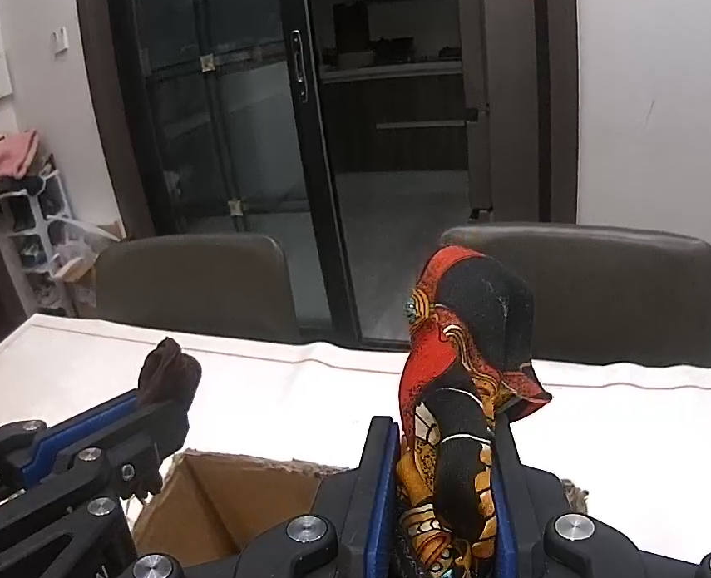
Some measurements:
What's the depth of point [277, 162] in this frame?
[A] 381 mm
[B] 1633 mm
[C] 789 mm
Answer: B
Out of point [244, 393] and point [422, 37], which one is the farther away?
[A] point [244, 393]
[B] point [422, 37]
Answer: B
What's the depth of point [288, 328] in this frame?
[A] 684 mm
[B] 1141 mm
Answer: A
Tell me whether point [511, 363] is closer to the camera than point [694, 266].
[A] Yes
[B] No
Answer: A
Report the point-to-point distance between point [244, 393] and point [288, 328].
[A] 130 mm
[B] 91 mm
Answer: A
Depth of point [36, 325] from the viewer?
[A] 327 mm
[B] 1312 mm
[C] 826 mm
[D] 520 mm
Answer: C
